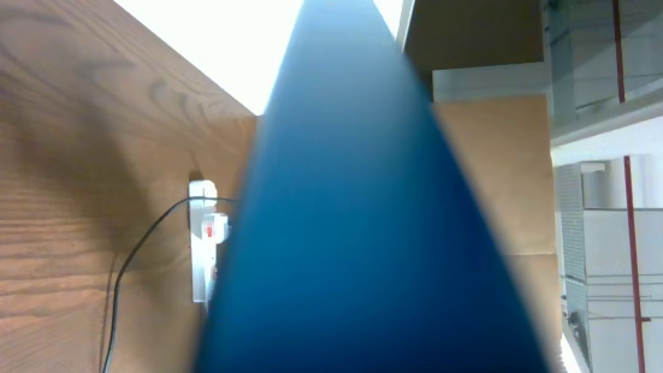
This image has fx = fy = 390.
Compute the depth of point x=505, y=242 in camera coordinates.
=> It's about 98.2 centimetres away.
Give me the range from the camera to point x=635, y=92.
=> 263.4 centimetres, roughly.
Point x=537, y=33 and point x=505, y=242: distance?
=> About 51.7 centimetres, straight-line.
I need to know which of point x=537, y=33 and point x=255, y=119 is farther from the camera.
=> Looks like point x=255, y=119.
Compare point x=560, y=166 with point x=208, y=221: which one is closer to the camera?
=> Point x=208, y=221, by the look of it.
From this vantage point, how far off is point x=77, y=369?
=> 38.7 centimetres or so.
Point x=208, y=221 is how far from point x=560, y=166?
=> ~309.6 centimetres
